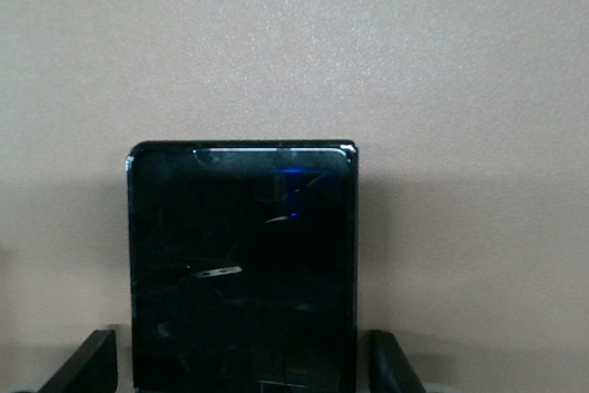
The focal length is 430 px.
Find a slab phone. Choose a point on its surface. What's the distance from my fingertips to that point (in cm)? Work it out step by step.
Where the fingertips would meet: pixel (244, 341), depth: about 16.4 cm
Slab phone: pixel (243, 263), depth: about 13.1 cm
Forward = object depth - fingertip depth = 13.1 - 16.4 = -3.3 cm
Right of the fingertips: about 0.2 cm
Down from the fingertips: about -3.7 cm
Total distance = sqrt(forward^2 + right^2 + down^2) = sqrt((-3.3)^2 + 0.2^2 + (-3.7)^2) = 5.0 cm
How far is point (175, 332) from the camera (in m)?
0.134
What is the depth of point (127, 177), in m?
0.131
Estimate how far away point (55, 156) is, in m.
0.144
